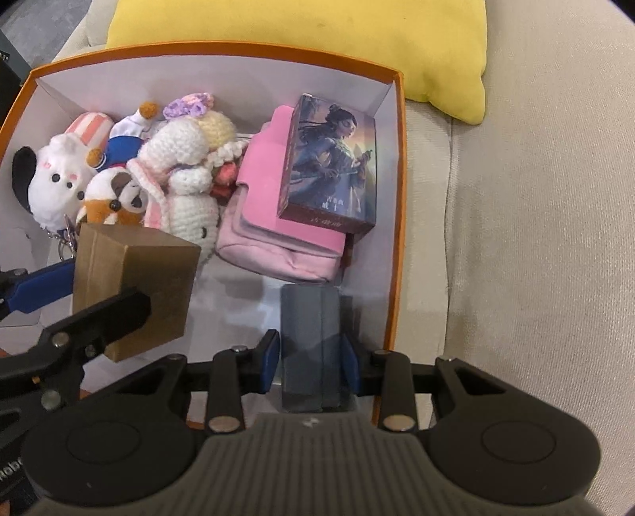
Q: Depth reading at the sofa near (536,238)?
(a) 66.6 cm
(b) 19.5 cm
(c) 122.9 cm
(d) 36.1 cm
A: (b)
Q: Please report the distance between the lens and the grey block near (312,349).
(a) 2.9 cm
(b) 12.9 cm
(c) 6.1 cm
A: (b)
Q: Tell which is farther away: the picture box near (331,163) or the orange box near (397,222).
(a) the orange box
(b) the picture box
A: (b)
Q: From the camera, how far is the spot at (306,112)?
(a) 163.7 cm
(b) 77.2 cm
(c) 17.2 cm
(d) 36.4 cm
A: (c)
